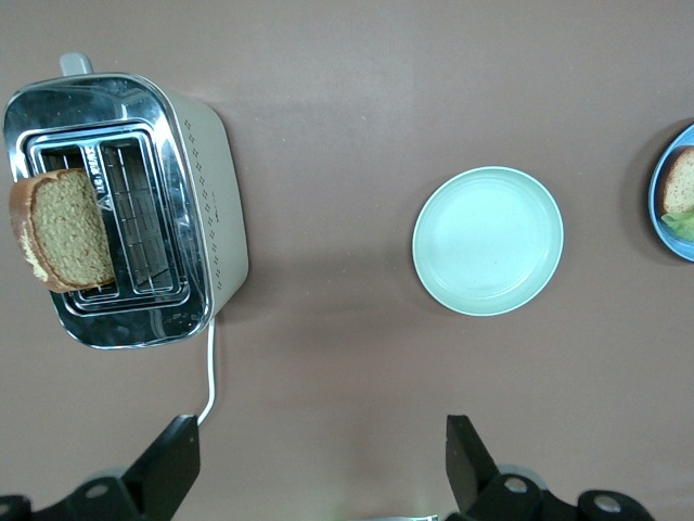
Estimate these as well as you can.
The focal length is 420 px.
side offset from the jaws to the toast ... 23.5 centimeters left.
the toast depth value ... 36.2 centimeters.
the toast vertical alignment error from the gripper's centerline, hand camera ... 7.6 centimeters up.
